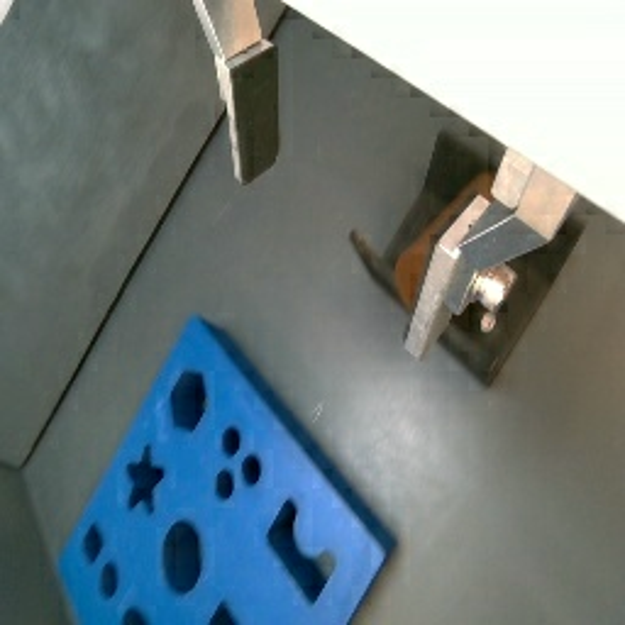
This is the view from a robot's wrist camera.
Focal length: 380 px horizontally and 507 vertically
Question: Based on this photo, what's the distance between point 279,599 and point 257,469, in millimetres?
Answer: Estimated: 80 millimetres.

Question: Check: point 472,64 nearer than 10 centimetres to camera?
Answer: Yes

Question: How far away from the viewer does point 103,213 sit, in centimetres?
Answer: It's 44.7 centimetres away.

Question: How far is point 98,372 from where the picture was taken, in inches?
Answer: Somewhere near 18.4 inches.

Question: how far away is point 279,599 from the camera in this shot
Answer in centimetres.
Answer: Roughly 27.8 centimetres from the viewpoint.

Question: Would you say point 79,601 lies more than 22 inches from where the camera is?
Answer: No

